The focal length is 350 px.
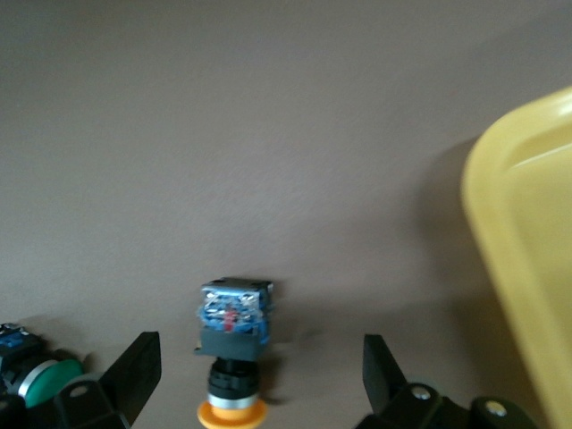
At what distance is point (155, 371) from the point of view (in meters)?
0.144

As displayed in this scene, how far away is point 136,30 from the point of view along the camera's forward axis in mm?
232

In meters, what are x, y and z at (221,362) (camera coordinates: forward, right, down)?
(0.189, -0.037, 0.081)

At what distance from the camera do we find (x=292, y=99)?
0.207 metres

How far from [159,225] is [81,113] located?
0.100m

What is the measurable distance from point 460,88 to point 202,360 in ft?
0.735

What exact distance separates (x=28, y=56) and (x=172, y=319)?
0.220 metres

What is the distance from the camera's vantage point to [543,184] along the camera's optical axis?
17.5cm

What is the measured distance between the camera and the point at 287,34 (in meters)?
0.208

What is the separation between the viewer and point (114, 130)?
237 millimetres

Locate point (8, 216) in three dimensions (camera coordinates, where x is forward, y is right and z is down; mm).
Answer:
(260, -213, 1)

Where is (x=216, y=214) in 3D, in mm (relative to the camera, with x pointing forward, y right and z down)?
(219, -45, -1)

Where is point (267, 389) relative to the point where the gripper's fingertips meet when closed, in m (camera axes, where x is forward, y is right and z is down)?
(0.051, -0.002, 0.048)

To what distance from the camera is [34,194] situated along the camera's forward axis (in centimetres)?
25.4

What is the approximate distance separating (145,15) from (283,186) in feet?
0.495

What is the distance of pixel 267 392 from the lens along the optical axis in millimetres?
214

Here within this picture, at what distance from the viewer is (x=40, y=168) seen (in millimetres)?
252

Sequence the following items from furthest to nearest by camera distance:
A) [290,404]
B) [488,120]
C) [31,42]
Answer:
[31,42] > [290,404] > [488,120]

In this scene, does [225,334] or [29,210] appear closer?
[225,334]

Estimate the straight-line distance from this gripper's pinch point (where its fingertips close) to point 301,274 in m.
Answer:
0.054

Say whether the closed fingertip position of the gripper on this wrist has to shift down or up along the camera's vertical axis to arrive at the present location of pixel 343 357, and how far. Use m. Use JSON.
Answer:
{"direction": "down", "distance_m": 0.024}

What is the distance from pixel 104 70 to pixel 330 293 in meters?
0.215

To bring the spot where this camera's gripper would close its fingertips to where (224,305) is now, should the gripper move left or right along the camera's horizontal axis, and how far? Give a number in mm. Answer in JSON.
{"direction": "left", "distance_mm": 23}

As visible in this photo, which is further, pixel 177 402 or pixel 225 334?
pixel 177 402

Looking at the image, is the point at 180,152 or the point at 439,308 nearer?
the point at 439,308

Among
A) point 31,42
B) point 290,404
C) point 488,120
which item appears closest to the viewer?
point 488,120

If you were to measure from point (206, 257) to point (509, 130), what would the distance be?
6.98 inches
